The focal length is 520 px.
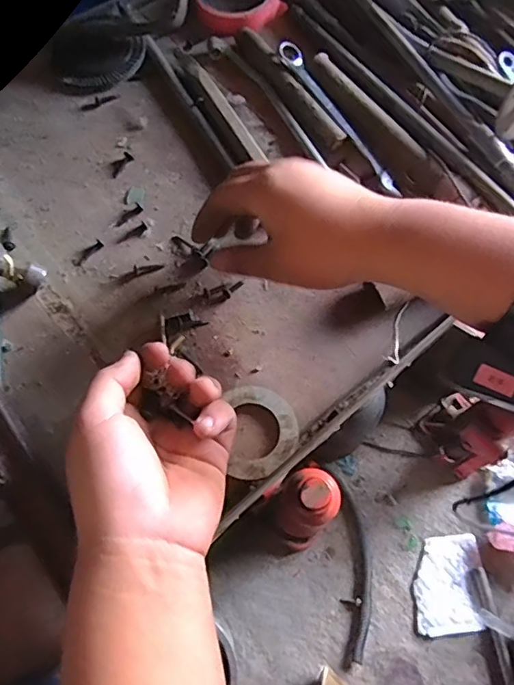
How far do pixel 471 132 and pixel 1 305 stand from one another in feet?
1.454

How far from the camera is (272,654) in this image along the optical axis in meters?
0.622

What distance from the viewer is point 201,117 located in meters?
0.514

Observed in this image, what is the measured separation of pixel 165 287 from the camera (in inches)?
17.47

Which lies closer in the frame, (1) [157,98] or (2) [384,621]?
(1) [157,98]

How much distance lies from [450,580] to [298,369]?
17.10 inches

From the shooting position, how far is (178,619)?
0.806ft

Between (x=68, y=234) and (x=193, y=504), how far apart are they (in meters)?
0.294

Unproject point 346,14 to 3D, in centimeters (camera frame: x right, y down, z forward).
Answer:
(9.8, -35.9, 57.4)

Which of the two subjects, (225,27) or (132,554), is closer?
(132,554)

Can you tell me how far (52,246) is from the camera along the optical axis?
0.461 metres

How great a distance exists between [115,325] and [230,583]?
0.390m

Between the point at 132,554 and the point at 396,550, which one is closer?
the point at 132,554

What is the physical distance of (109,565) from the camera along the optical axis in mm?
249

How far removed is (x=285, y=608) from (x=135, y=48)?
66.4 cm

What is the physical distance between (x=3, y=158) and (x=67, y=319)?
0.193 metres

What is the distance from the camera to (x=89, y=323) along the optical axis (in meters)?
0.429

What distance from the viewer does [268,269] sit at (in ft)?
1.199

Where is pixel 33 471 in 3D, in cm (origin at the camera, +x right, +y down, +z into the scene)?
(-14.4, 8.3, 33.9)

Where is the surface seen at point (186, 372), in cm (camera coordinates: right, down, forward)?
(-4.3, 1.9, 32.3)

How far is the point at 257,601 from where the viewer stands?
645 mm

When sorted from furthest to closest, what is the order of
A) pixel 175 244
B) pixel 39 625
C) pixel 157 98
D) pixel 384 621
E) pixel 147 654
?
pixel 384 621 > pixel 157 98 > pixel 175 244 > pixel 39 625 > pixel 147 654

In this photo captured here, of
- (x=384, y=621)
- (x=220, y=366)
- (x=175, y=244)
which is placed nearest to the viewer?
(x=220, y=366)
